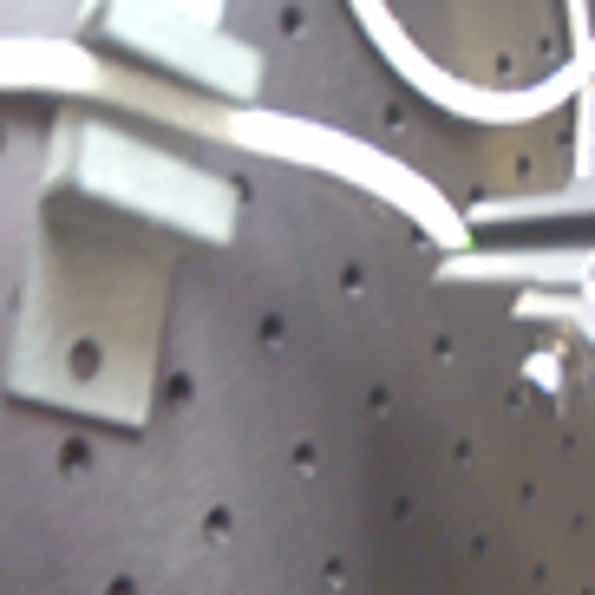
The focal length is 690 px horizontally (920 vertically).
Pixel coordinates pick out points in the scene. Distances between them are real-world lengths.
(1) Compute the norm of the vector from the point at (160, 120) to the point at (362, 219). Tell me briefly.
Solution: Roughly 2.4 inches.
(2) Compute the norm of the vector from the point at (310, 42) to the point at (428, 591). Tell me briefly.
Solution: Roughly 4.7 inches.
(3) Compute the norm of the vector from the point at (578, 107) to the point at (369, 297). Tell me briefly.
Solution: Roughly 4.3 inches.
